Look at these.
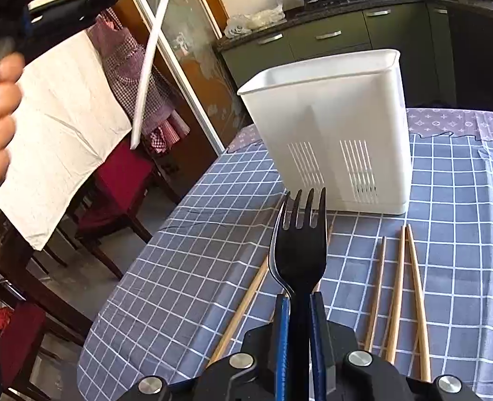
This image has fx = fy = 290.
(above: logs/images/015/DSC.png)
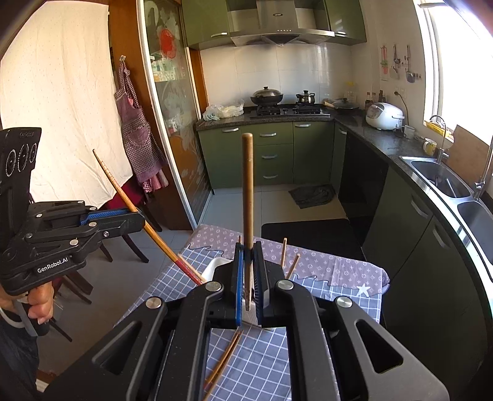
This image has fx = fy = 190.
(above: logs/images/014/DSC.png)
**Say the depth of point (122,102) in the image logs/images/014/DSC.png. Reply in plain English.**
I'd estimate 37.2 in.

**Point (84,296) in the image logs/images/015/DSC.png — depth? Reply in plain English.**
70.0 in.

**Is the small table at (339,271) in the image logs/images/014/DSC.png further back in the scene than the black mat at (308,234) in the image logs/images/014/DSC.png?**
No.

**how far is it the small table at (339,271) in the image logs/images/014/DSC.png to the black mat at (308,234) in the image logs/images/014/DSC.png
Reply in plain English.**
Roughly 41.8 in in a straight line.

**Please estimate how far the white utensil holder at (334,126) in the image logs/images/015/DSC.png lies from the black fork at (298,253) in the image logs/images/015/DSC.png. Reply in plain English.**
Straight line: 5.7 in.

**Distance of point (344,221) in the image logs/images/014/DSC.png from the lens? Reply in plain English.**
Roughly 58.6 in from the viewpoint.

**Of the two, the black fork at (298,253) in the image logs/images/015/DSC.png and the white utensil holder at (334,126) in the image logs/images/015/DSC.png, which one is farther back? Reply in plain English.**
The white utensil holder is farther.

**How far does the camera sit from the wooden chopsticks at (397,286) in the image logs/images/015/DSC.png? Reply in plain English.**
I'd estimate 8.3 in.

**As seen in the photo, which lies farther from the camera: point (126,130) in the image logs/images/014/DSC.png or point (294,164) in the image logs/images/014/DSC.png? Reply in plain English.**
Point (294,164) in the image logs/images/014/DSC.png is further away.

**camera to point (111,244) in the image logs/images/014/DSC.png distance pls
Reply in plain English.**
Depth: 65.4 in.

